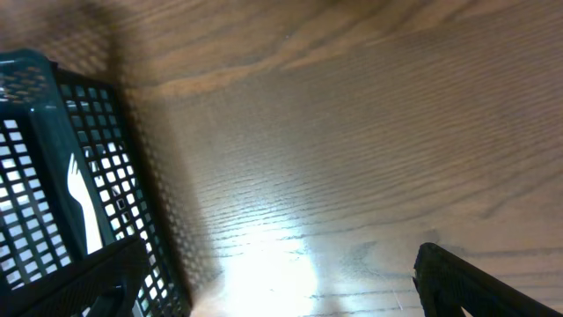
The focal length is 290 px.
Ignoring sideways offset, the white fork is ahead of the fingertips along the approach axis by 178 mm.
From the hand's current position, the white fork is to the left.
